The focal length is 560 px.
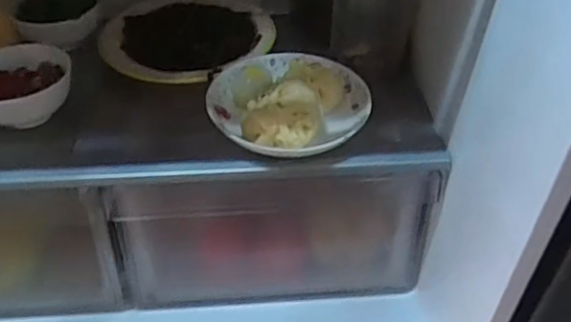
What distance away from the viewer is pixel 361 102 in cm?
60.3

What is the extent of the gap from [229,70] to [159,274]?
0.855 ft

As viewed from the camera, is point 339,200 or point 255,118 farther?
point 339,200

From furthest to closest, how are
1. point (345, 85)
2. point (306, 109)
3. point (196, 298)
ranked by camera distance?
point (196, 298) > point (345, 85) > point (306, 109)

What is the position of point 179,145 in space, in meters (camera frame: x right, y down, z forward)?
(-0.144, -0.021, 0.761)

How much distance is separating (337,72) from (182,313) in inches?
14.07

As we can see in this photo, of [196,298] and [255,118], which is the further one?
[196,298]

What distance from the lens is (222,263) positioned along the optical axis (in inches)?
27.51

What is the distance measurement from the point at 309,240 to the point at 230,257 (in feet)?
0.332

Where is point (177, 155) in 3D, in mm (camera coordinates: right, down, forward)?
(-147, -7, 766)

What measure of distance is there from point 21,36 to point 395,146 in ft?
1.516

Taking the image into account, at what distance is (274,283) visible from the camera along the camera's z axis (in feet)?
2.366

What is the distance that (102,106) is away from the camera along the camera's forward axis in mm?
715

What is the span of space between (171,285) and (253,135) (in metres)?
0.251

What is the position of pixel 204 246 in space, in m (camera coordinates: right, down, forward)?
(-0.099, 0.104, 0.682)

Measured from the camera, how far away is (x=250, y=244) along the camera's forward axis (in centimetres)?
69.5

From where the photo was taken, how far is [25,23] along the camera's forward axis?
0.675 meters

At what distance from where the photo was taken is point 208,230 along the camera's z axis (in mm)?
673

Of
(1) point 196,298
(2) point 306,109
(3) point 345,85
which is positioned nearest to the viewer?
(2) point 306,109

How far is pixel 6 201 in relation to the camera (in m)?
0.648

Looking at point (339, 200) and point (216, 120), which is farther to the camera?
point (339, 200)

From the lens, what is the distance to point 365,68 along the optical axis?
2.189 feet

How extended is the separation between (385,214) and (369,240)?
0.134 feet
